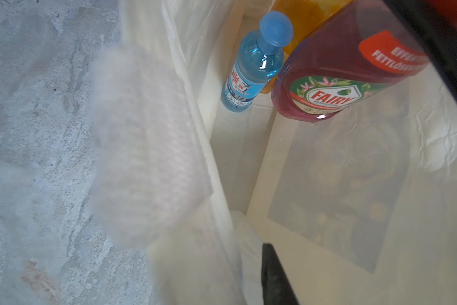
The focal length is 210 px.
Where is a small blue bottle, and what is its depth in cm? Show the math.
Pixel: (260, 56)
Edge pixels: (237, 54), (278, 70)
Apparent span = √((278 − 237)² + (70 − 54)²) = 44 px
Real span ≈ 4.6 cm
Distance = focal length × real span / apparent span = 210 × 4.6 / 44 = 22.0 cm
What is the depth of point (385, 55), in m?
0.112
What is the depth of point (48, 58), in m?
0.274
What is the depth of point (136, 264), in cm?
26.3
